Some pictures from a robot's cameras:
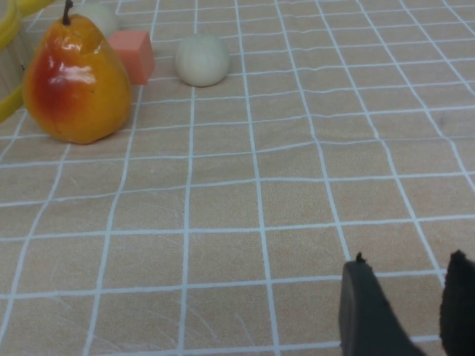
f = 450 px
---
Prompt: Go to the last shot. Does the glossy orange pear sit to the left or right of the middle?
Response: left

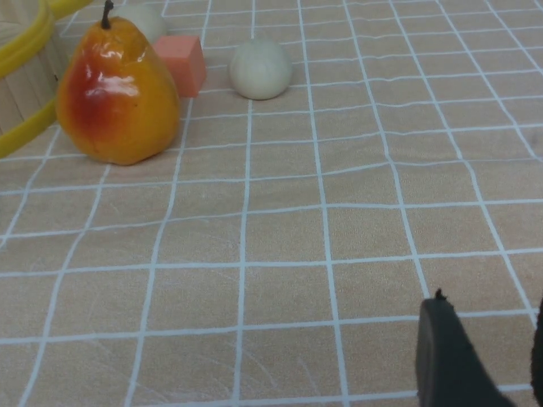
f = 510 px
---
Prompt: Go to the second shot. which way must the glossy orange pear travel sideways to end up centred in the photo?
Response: right

